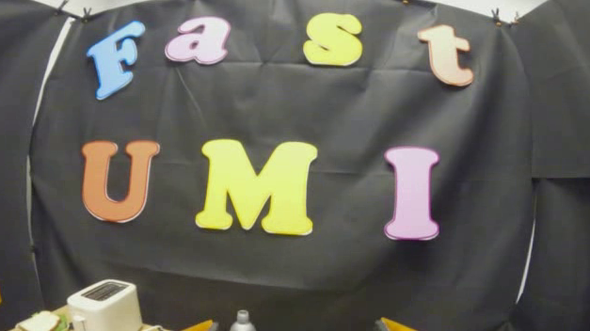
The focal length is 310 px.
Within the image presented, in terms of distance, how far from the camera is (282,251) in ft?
2.701

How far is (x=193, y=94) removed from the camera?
939mm

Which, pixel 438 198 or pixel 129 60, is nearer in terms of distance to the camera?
pixel 438 198

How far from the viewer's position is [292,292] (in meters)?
0.797

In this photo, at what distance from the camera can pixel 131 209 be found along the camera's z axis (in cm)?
85.7

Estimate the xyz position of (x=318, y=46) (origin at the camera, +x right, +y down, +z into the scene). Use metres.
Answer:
(0.079, -0.463, 0.954)

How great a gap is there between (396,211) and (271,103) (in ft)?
1.692

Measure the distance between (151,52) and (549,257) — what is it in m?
1.535

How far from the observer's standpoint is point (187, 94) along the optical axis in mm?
941

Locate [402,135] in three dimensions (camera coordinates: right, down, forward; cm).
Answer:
(31.7, -10.8, 86.1)

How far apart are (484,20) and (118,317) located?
173.3 cm

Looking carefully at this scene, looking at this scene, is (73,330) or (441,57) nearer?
(73,330)

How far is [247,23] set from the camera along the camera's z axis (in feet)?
3.247

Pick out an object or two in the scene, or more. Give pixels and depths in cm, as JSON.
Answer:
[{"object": "toaster", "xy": [102, 314], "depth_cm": 52.5}]

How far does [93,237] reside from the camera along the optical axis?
0.839m

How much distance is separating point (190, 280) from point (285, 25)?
1.016m

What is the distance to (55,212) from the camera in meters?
0.817

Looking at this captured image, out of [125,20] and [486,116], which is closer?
[486,116]
